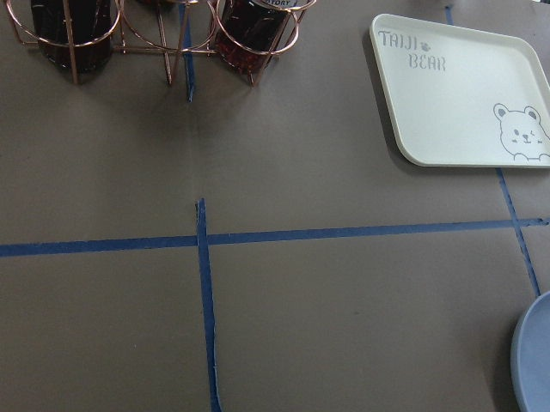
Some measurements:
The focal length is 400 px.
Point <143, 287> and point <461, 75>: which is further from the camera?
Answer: point <461, 75>
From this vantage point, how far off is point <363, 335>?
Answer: 0.392 m
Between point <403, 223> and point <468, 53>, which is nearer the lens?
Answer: point <403, 223>
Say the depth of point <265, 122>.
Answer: 0.431 m
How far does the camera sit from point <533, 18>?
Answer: 0.666 m
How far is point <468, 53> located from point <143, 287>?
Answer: 0.542 m
